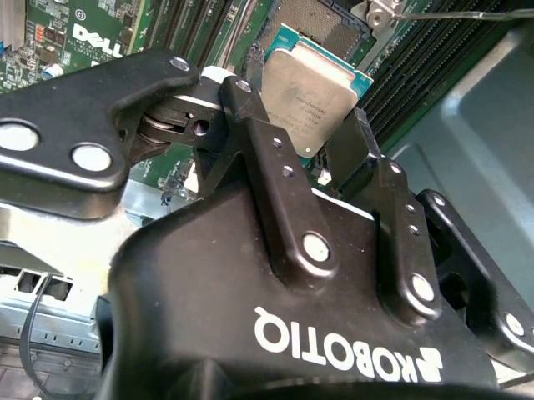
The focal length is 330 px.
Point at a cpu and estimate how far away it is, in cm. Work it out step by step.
Position in the image: (310, 82)
Edge pixels: (262, 69), (341, 121)
Size in pixels = √((341 - 262)² + (121 - 69)²) = 95 px
Actual size ≈ 3.9 cm
Depth = focal length · actual size / size in pixels = 330 · 3.9 / 95 = 13.5 cm
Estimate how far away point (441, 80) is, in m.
0.193
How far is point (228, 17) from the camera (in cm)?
16.9
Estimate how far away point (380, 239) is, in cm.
8.3
